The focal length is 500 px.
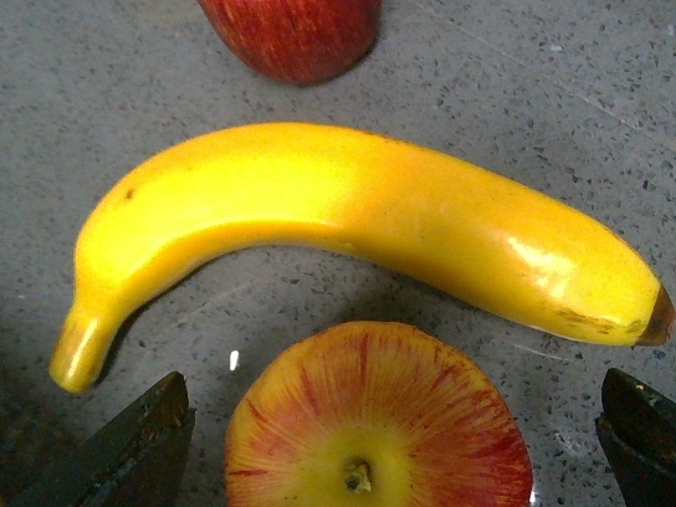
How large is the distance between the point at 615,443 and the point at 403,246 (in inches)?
2.83

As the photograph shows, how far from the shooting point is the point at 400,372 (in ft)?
0.317

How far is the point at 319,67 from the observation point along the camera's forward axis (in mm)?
184

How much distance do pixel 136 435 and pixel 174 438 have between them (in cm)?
1.6

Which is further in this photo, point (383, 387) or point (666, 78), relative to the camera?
point (666, 78)

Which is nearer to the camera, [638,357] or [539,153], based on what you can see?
[638,357]

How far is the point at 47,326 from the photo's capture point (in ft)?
0.619

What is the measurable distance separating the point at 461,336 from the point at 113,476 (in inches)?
4.57

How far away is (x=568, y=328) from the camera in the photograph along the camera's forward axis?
13.2 cm

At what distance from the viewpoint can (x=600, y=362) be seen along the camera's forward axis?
0.152 m

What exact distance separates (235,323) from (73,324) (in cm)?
5.3

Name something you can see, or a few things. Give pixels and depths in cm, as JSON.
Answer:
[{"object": "apple", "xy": [378, 447], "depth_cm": 9.4}]

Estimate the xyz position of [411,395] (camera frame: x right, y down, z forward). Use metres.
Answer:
(0.014, 0.028, 0.095)

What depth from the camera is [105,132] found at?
0.709ft

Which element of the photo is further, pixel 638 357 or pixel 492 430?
pixel 638 357

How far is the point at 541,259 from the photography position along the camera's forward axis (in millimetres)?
131

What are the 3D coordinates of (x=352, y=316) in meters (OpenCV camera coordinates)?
(0.005, 0.022, 0.170)

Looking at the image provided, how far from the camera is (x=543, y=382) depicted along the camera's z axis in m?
0.153
